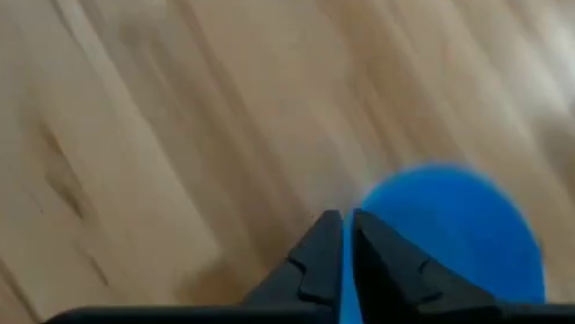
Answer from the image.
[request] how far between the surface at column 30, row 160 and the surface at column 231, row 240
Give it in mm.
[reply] 112 mm
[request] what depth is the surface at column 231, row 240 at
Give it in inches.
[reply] 8.4 in
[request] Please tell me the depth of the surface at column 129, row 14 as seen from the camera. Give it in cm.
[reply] 22.9 cm
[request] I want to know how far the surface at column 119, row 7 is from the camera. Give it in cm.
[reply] 22.9 cm
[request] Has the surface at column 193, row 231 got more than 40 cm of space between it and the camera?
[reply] No
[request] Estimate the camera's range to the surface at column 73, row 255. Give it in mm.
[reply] 200 mm
